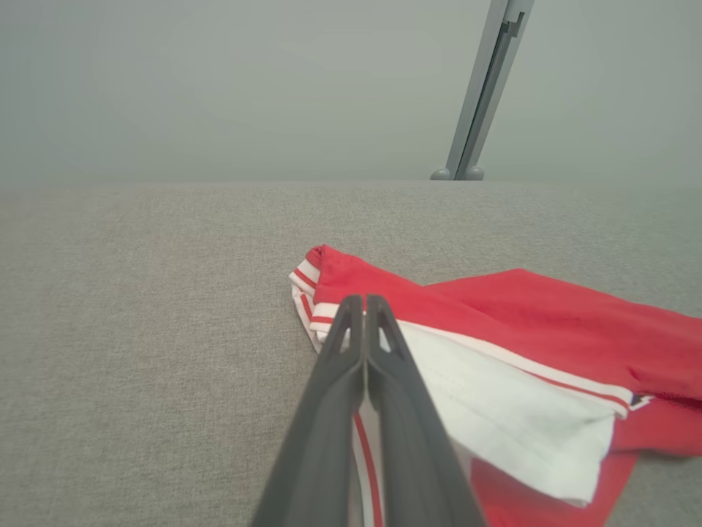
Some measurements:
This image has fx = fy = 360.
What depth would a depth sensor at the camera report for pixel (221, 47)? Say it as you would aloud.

Twenty inches

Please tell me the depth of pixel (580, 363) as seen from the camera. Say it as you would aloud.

Seven inches

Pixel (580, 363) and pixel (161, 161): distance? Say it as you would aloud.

Twenty-five inches

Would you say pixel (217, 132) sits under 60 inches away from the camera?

Yes

